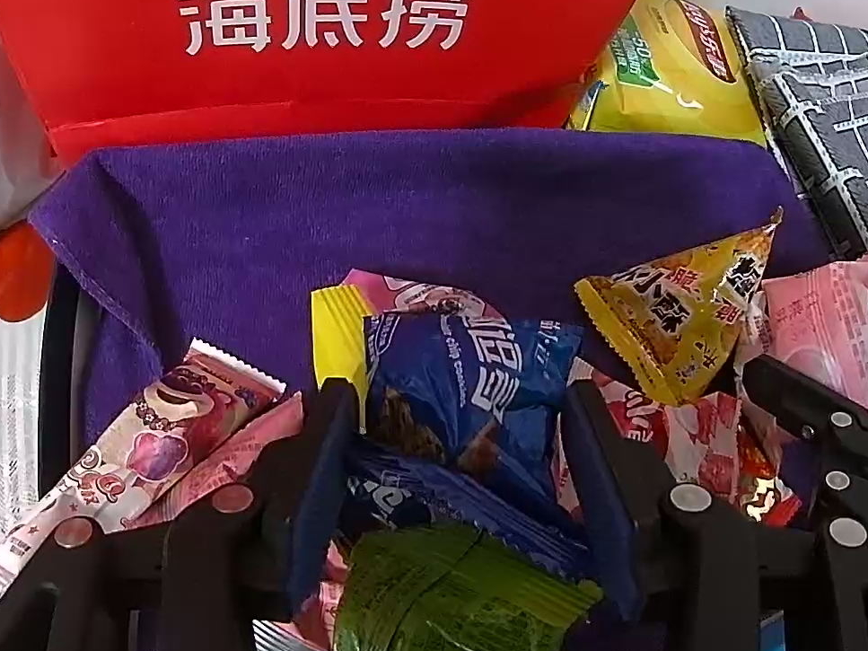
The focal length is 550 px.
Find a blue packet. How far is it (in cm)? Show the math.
Position in the image: (465, 392)
Endpoints: (367, 400), (556, 423)
Apparent span = √((556 − 367)² + (423 − 400)²) = 190 px
Real span ≈ 4.0 cm
Distance from the camera = focal length × real span / apparent span = 550 × 4.0 / 190 = 11.6 cm
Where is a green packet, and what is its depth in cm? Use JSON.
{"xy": [450, 632], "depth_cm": 8.7}
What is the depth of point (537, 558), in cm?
9.7
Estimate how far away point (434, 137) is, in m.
0.214
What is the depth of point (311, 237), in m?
0.214
